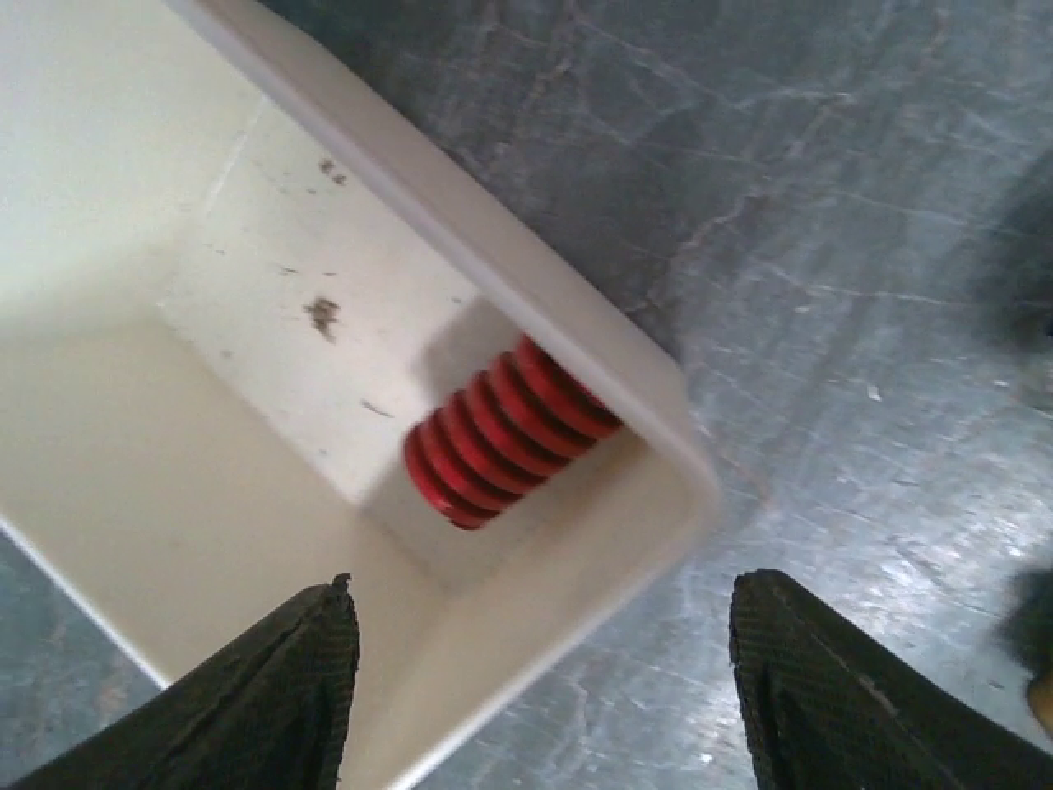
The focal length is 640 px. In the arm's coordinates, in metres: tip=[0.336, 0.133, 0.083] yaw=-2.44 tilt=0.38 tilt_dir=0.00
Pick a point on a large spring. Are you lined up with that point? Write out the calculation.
Large spring: pixel (520, 420)
Spot straight below the gripper: (598, 488)
Error right in the picture: about -0.013 m
Error up in the picture: about 0.019 m
Picture right, in the arm's axes = (cos(yaw), sin(yaw)) = (cos(-2.44), sin(-2.44)) = (-0.764, -0.645)
Picture up, in the arm's axes = (-sin(yaw), cos(yaw)) = (0.645, -0.764)
Move = error right * picture right + error up * picture up = -0.013 * (-0.764, -0.645) + 0.019 * (0.645, -0.764) = (0.022, -0.006) m
Target = tip + move = (0.336, 0.133) + (0.022, -0.006) = (0.358, 0.127) m
Distance to move = sqrt(0.022^2 + (-0.006)^2) = 0.023 m
Lined up (within 0.02 m)? 0.023 >= 0.02, so no
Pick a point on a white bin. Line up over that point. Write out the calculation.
White bin: pixel (203, 451)
Spot straight below the gripper: (598, 488)
Error right in the picture: about -0.099 m
Error up in the picture: about 0.004 m
Picture right, in the arm's axes = (cos(yaw), sin(yaw)) = (cos(-2.44), sin(-2.44)) = (-0.764, -0.645)
Picture up, in the arm's axes = (-sin(yaw), cos(yaw)) = (0.645, -0.764)
Move = error right * picture right + error up * picture up = -0.099 * (-0.764, -0.645) + 0.004 * (0.645, -0.764) = (0.078, 0.061) m
Target = tip + move = (0.336, 0.133) + (0.078, 0.061) = (0.414, 0.194) m
Distance to move = sqrt(0.078^2 + 0.061^2) = 0.099 m
Lined up before moving (within 0.02 m)? 0.099 >= 0.02, so no
